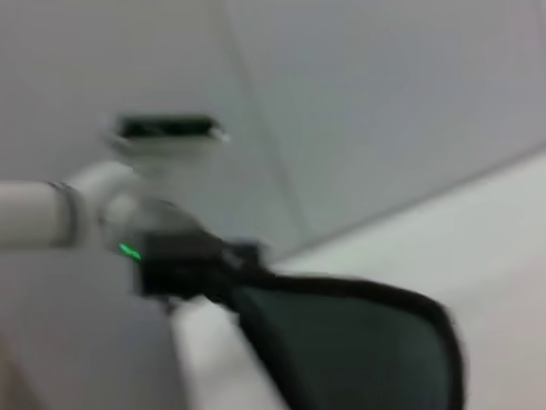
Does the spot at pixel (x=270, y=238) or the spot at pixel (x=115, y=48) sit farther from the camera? the spot at pixel (x=270, y=238)
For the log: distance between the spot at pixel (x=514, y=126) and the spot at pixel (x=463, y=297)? 12.2 inches
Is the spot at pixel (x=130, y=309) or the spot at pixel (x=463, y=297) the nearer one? the spot at pixel (x=463, y=297)
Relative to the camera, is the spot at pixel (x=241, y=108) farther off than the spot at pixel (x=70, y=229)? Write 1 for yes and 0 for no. 1
